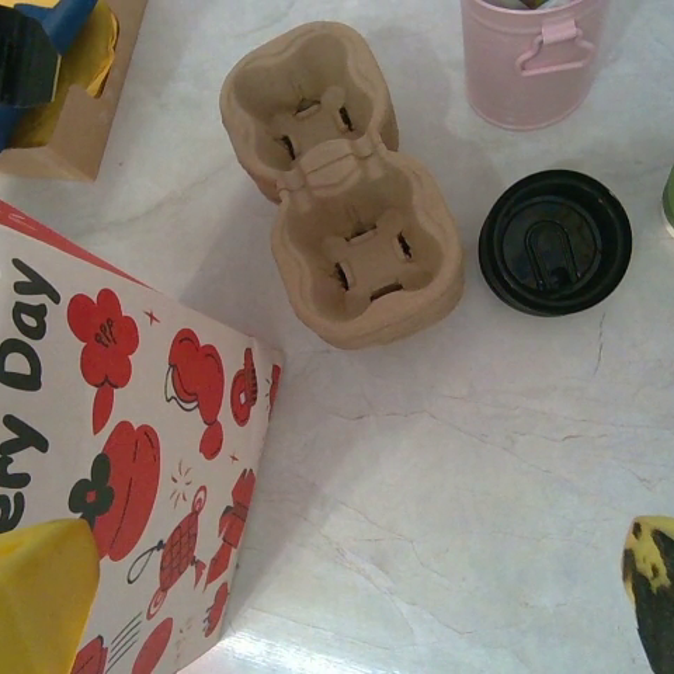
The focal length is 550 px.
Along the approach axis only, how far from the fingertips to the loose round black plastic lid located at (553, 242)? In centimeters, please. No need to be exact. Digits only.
28

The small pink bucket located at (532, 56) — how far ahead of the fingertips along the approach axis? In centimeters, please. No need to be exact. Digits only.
30

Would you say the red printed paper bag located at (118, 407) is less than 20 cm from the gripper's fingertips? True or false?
true

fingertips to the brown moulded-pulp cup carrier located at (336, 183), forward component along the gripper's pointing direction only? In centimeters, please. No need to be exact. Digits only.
28

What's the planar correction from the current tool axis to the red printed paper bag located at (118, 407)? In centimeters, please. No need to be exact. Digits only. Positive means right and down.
-9, 5

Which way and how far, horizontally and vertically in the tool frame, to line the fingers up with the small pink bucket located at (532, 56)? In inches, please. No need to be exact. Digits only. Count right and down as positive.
4, -3

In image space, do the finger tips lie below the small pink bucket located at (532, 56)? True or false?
true

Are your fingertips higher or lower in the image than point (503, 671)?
higher

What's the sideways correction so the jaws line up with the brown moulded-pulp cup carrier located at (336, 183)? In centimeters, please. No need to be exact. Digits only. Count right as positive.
-1

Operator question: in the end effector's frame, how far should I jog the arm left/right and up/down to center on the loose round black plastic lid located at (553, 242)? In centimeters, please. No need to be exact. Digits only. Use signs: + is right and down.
13, 3

